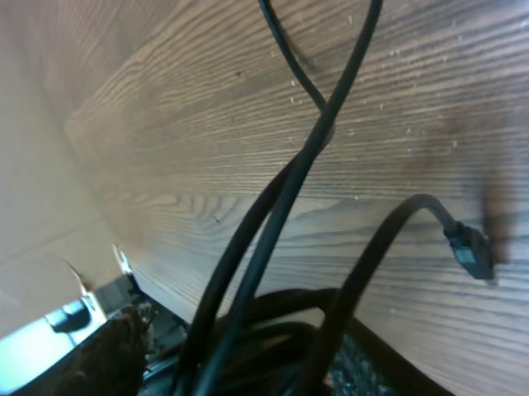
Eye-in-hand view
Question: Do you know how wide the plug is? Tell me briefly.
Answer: I'd say 0.7 inches.

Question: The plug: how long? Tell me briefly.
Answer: Best guess, 1.0 inches.

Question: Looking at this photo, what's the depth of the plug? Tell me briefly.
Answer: I'd estimate 6.4 inches.

